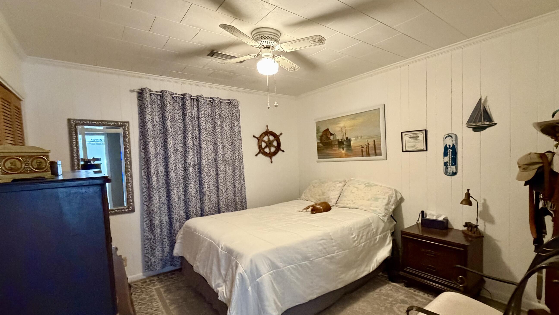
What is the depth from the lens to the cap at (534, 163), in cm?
189.5
